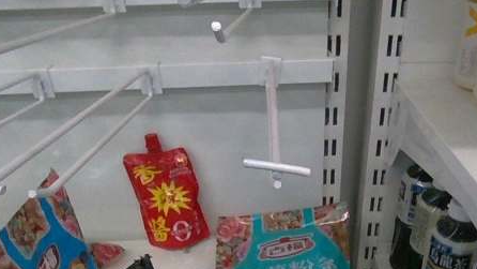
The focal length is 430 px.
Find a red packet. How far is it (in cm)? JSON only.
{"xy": [164, 180], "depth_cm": 60.6}
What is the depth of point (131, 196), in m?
0.63
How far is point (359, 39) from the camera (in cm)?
57.5
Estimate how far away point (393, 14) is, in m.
0.54
